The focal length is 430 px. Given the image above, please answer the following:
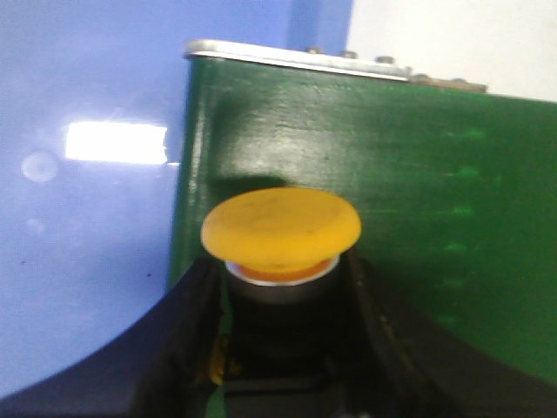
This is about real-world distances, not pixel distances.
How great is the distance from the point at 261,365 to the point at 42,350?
15.9cm

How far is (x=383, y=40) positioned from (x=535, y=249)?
12.2cm

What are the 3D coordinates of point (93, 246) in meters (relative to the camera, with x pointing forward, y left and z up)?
(0.212, 0.092, -0.028)

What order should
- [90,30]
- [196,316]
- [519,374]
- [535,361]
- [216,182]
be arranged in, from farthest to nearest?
[90,30] → [535,361] → [216,182] → [196,316] → [519,374]

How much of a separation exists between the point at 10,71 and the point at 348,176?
0.535ft

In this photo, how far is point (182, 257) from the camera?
159 mm

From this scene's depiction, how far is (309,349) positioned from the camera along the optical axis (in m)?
0.108

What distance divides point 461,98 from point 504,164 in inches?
1.22

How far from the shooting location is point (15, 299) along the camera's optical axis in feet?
0.690

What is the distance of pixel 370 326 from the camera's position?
0.088 metres

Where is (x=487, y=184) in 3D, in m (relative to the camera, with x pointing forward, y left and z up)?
(0.167, -0.081, 0.002)

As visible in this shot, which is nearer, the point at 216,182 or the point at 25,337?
the point at 216,182

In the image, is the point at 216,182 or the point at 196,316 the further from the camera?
the point at 216,182

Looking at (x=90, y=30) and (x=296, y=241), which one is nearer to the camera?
(x=296, y=241)

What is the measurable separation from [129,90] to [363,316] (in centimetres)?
16.4

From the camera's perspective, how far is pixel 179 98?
0.210 meters

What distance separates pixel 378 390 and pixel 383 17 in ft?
0.624

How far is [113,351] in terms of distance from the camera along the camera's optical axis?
0.077m

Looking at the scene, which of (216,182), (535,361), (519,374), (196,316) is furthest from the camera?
(535,361)

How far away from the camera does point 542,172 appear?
0.170 m

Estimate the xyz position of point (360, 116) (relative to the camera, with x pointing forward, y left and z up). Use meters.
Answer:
(0.158, -0.030, 0.027)

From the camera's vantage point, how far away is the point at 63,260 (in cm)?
21.1

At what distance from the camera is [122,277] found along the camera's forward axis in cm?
21.6
